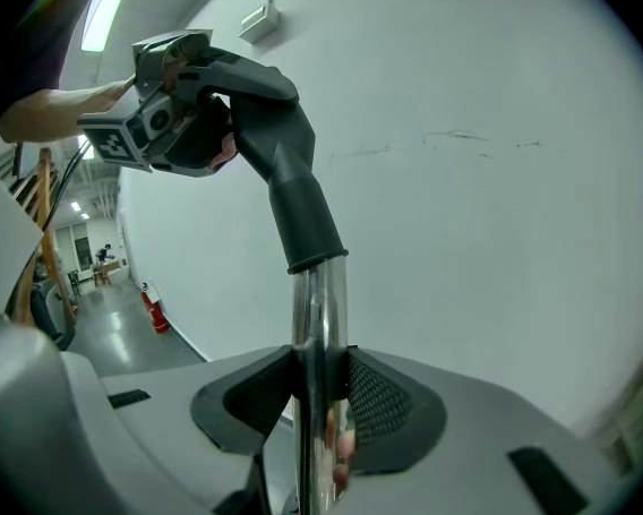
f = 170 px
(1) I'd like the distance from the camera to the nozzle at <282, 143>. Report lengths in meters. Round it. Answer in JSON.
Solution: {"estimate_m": 0.11}
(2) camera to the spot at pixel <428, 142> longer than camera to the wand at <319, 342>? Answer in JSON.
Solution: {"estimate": true}
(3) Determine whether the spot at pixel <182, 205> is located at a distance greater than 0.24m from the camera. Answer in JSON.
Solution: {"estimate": true}
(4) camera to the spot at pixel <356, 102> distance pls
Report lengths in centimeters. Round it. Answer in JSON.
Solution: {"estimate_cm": 20}
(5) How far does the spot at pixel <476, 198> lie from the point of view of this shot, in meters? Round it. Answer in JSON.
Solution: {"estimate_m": 0.17}
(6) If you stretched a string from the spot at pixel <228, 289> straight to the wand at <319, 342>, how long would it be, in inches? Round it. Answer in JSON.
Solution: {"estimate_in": 18}
